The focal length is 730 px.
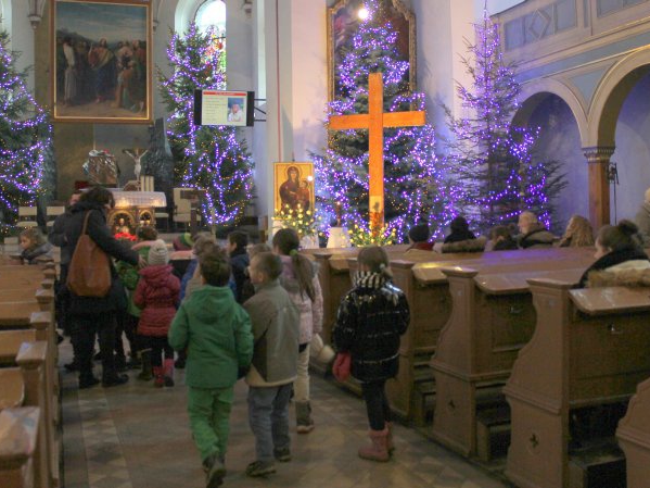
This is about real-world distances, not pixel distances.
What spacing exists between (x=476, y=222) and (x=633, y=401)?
10.5m

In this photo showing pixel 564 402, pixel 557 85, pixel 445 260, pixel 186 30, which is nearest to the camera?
pixel 564 402

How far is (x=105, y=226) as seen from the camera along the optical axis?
5.85m

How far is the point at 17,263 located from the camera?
8.60 meters

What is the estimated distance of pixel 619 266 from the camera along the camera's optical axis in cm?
381

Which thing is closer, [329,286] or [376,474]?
[376,474]

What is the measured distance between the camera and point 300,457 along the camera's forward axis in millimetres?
4313

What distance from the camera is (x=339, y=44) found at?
51.0ft

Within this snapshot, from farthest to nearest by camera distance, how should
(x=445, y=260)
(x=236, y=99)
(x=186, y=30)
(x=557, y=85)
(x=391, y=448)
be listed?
(x=186, y=30)
(x=236, y=99)
(x=557, y=85)
(x=445, y=260)
(x=391, y=448)

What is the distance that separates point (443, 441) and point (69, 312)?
10.6 ft

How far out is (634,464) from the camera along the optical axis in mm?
3114

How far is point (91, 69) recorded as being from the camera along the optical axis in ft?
56.5

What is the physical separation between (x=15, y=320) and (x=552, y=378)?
285cm

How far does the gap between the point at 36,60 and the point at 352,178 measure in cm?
1188

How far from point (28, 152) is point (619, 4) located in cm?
1395

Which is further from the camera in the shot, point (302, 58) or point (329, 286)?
point (302, 58)

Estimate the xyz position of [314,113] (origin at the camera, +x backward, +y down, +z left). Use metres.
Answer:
(-15.38, -2.75, 0.23)

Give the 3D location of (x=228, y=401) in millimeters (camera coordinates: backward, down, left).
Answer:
(-3827, 827, 508)

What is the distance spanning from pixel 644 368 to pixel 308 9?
1295 centimetres

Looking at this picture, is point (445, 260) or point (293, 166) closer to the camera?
point (445, 260)

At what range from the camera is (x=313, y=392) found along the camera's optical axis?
5.89m

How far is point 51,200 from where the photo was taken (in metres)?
20.3

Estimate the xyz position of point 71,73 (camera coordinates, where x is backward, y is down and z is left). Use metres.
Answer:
(-16.98, -3.97, 5.92)
